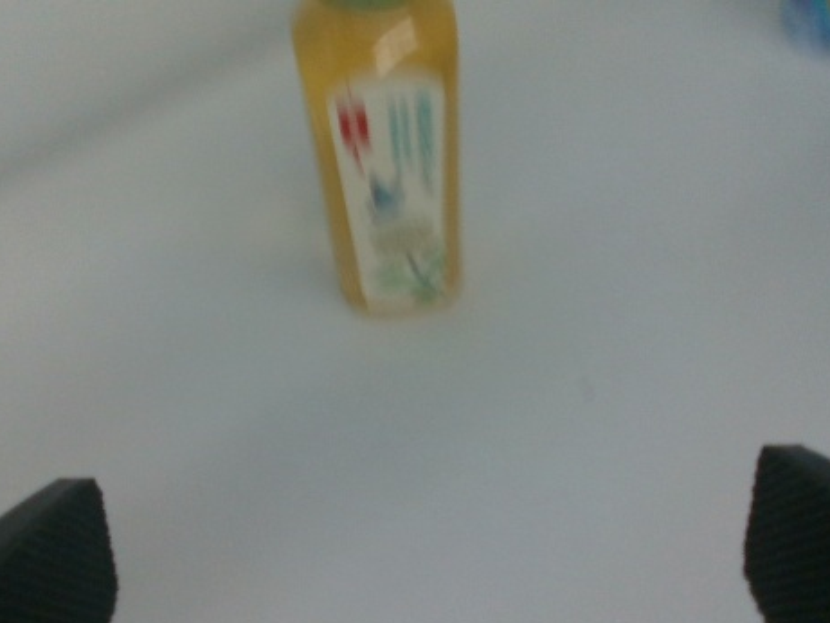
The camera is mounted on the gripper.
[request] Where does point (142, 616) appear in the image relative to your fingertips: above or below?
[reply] below
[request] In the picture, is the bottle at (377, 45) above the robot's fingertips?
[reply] yes
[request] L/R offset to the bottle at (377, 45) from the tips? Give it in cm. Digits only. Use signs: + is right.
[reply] -1.0
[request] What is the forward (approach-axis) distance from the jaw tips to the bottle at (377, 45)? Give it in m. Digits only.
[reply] 0.202
